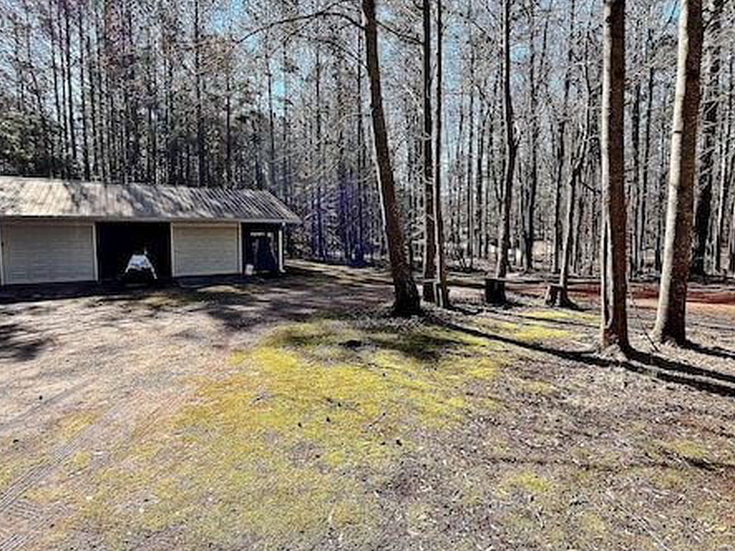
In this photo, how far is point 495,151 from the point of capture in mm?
19978

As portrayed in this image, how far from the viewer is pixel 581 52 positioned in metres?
9.24

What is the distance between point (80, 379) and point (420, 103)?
23.7ft

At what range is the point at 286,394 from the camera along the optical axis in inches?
168

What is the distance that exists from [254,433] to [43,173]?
2146 cm

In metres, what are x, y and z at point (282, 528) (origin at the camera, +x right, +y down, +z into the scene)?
(-0.45, 1.36, 2.34)

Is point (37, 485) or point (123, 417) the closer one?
point (37, 485)

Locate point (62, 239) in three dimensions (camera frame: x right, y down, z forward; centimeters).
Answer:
(-921, -110, 1320)

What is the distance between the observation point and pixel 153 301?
10.3 m

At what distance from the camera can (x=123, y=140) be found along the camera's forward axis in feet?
72.6

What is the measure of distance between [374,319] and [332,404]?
12.0 feet

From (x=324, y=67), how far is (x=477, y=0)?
1174cm

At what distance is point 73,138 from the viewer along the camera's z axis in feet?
67.2

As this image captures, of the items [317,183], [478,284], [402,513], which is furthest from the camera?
[317,183]

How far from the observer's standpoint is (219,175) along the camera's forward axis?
23.6m

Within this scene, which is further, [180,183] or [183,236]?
[180,183]

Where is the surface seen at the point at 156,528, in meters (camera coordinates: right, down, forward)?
(-1.14, 1.37, 2.38)

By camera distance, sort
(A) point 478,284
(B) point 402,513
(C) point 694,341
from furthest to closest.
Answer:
(A) point 478,284
(C) point 694,341
(B) point 402,513

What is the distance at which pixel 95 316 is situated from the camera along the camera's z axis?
335 inches

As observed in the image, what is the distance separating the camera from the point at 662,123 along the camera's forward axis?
1449 cm

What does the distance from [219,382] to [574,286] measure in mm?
11087

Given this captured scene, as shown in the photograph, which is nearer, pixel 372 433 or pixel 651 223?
pixel 372 433

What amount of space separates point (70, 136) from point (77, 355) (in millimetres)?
19310
